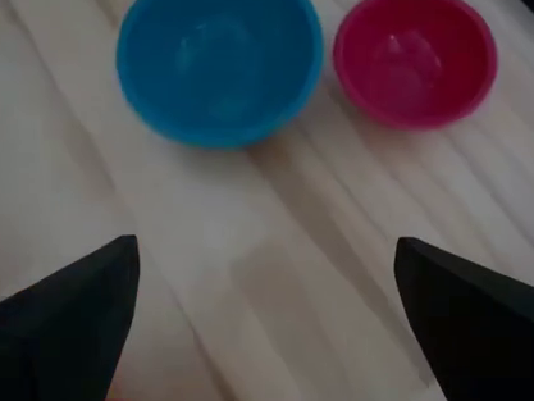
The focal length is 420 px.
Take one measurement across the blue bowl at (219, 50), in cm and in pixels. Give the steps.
Real size: about 15.1 cm
Edges: (117, 53), (322, 53)
Size in the image = 322 - 117 = 205 px
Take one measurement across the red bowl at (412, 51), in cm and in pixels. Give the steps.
Real size: about 11.6 cm
Edges: (333, 57), (496, 57)
Size in the image = 496 - 333 = 163 px
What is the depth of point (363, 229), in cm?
32.9
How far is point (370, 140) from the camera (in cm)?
34.4
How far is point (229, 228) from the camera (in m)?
0.34
